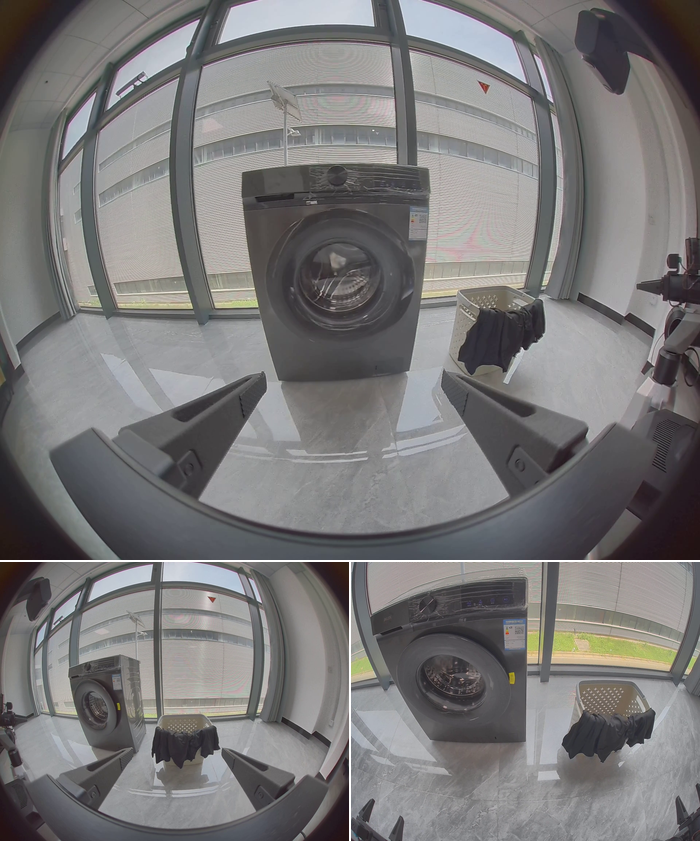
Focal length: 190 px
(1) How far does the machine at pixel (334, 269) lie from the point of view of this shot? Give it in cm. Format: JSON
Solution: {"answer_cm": 63.1}
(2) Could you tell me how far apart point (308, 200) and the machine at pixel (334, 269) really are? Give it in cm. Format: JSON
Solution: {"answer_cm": 23.7}
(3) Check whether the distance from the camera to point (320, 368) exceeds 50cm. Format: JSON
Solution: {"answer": true}
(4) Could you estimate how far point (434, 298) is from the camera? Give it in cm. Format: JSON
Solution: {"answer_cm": 142.5}
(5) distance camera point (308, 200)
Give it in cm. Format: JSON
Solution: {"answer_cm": 51.3}
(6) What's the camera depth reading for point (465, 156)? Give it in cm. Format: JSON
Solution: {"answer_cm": 107.4}
